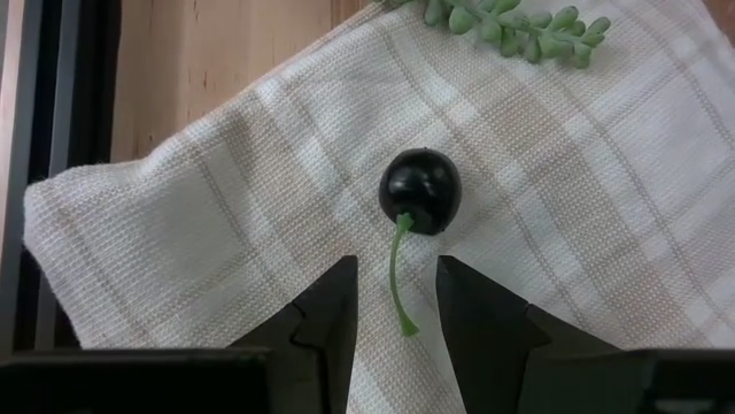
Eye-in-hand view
**Give me the side offset to the folded white checked cloth seen at (230, 219), measured from the fingertips. (in inches) Count right as positive.**
-2.1

**Robot: what's my move to the black toy cherry seen at (419, 189) in my own frame, on all axes in inches? Count right and down and forward as positive.**
(0.1, -1.0, 0.1)

**My camera shows the folded white checked cloth seen at (230, 219); should I move up or down in this frame to point straight at it?**
up

**what's the forward distance to the folded white checked cloth seen at (230, 219) from the fingertips along the tool axis
(in inches)**
0.5

